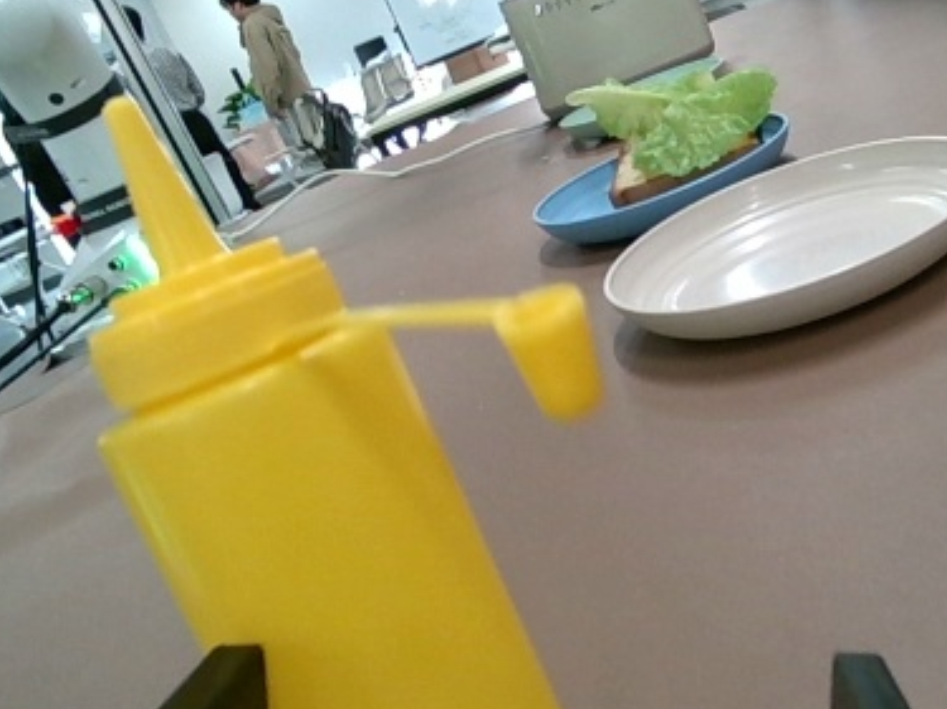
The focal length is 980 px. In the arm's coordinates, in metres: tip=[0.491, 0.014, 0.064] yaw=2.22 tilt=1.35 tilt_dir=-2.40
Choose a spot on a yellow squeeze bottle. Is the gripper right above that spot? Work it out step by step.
Yellow squeeze bottle: pixel (276, 460)
Spot straight below the gripper: (558, 675)
Gap right in the image ≈ -0.011 m
Gap up in the image ≈ -0.022 m, ignoring height (the point only appears above the landing spot because of the viewpoint)
Image right, in the arm's axes = (cos(yaw), sin(yaw)) = (cos(2.22), sin(2.22)) = (-0.605, 0.797)
Image up, in the arm's axes = (-sin(yaw), cos(yaw)) = (-0.797, -0.605)
Move = gap right × image right + gap up × image up = -0.011 × (-0.605, 0.797) + (-0.022) × (-0.797, -0.605) = (0.024, 0.005) m
Target = tip + move = (0.491, 0.014) + (0.024, 0.005) = (0.515, 0.019) m
Distance to move = √(0.024² + 0.005²) = 0.025 m
Lined up (within 0.02 m)? 0.025 ≥ 0.02, so no
